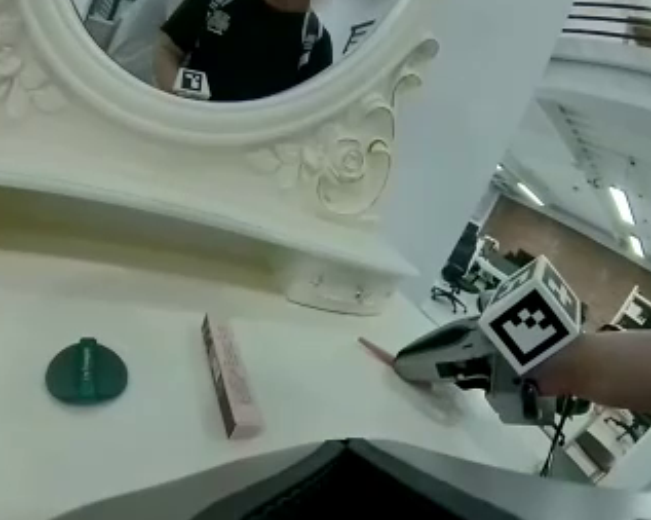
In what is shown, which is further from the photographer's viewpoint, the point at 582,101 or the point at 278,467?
the point at 582,101

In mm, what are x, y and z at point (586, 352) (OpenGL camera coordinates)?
(249, -83, -234)

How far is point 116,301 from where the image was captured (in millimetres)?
264

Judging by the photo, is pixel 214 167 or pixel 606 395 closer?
pixel 606 395

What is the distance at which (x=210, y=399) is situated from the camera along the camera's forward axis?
0.211 metres

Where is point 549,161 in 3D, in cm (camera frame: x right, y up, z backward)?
(287.1, 134.4, -345.6)

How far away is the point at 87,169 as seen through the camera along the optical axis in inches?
11.28

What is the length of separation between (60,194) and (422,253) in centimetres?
63.0

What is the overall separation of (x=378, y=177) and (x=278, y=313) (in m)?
0.273

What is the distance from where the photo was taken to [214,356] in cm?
23.7

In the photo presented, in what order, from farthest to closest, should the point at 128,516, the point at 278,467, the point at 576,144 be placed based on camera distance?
the point at 576,144
the point at 278,467
the point at 128,516

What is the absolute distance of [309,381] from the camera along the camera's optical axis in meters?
0.276

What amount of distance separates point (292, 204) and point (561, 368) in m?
0.398

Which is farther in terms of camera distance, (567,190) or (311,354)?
(567,190)

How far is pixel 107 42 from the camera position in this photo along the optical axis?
291 millimetres

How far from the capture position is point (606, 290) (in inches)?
131.26

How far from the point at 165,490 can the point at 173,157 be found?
15.22 inches

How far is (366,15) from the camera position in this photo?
0.396 meters

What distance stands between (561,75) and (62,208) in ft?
11.184

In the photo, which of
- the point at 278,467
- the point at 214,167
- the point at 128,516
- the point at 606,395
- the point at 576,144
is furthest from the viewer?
the point at 576,144

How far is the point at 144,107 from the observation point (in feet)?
1.040

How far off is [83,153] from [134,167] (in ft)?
0.213

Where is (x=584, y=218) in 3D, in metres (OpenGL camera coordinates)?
(3.622, 0.665, -3.620)
